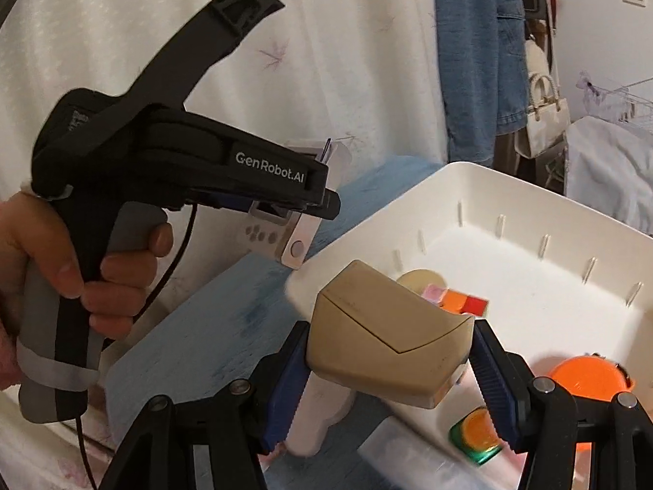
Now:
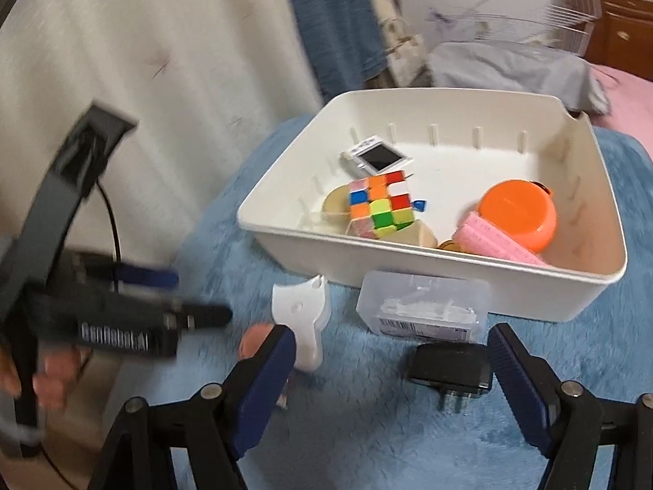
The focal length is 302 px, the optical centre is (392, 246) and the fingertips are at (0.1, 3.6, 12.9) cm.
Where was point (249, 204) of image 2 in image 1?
[313, 265]
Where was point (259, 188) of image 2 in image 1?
[333, 248]
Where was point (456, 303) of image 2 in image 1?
out of view
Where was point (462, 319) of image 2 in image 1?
out of view
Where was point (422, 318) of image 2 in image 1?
out of view
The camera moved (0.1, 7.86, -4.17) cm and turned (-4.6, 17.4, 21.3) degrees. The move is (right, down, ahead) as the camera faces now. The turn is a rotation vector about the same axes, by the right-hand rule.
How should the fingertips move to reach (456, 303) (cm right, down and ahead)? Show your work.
In image 1: out of view, so can't triangulate
Depth by eye ~ 18.8 cm
Right of the camera = (x - centre x) * depth / focal length = (456 - 392) * 18.8 / 302 = 4.0 cm
Down from the camera = (y - centre y) * depth / focal length = (303 - 246) * 18.8 / 302 = 3.5 cm
Offset = (right, down, depth) - fingertips = (4.0, 3.5, 18.8) - (0.1, 3.6, 12.9) = (3.9, -0.1, 5.9) cm
Between the fingers? no
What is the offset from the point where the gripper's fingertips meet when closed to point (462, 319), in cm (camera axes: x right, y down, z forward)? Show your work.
In image 1: out of view, so can't triangulate
Depth by eye ~ 18.2 cm
Right of the camera ~ 4.4 cm
Down from the camera ~ 4.5 cm
Offset = (right, down, depth) - fingertips = (4.4, 4.5, 18.2) - (0.1, 3.6, 12.9) = (4.3, 0.9, 5.3) cm
Between the fingers? no
